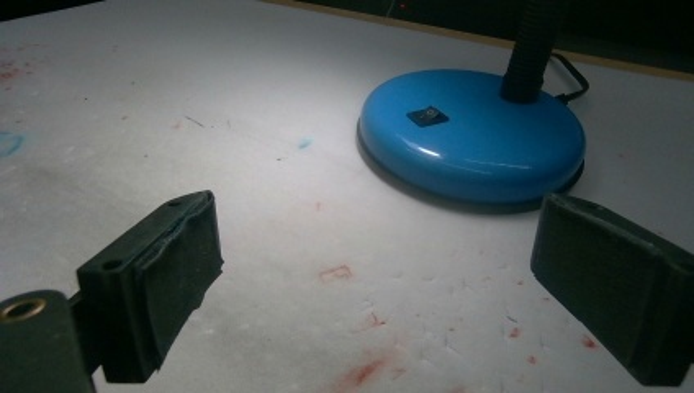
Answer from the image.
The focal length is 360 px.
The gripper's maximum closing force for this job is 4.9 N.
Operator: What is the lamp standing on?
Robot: A white, stained tabletop
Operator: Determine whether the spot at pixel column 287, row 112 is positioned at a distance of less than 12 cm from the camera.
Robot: No.
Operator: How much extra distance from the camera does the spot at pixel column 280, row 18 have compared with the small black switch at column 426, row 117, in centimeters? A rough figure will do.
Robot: 24 cm.
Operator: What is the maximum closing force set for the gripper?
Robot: The maximum closing force is set to 4.9 N.
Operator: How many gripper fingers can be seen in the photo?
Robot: Two gripper fingers can be seen.
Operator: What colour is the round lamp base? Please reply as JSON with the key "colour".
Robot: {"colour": "blue"}
